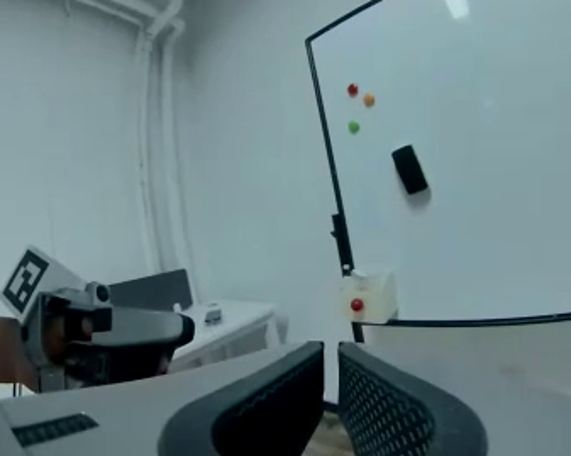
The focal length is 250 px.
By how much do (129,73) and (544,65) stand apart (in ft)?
6.71

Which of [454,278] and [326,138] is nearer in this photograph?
[454,278]

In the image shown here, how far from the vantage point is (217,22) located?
5.254ft

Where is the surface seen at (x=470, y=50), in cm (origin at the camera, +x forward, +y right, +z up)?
(38.3, 38.0, 38.5)

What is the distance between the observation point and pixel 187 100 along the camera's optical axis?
1.80 m

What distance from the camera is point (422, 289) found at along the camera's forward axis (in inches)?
21.46

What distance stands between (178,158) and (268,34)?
990 millimetres

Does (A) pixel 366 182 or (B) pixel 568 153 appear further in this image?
(A) pixel 366 182

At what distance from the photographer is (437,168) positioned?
484 mm

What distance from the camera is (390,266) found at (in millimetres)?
597

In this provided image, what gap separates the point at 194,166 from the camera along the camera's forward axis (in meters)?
1.81

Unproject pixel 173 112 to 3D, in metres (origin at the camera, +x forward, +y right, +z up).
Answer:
(1.705, -0.817, 0.799)

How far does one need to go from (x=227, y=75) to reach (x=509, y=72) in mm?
1607

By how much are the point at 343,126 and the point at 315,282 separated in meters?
0.80

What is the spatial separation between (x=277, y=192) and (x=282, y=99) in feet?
1.62

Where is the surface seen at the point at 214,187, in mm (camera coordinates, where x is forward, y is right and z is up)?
(1676, -469, 262)

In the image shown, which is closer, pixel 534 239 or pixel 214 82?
pixel 534 239

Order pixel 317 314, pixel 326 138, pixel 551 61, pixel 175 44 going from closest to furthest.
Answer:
pixel 551 61 → pixel 326 138 → pixel 317 314 → pixel 175 44

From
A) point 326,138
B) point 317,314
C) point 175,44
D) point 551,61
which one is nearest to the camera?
point 551,61

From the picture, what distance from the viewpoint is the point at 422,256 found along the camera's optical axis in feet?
1.76

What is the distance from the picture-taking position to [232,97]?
1505 mm

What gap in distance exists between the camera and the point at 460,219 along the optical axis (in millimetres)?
465

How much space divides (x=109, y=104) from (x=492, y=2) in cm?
185.2
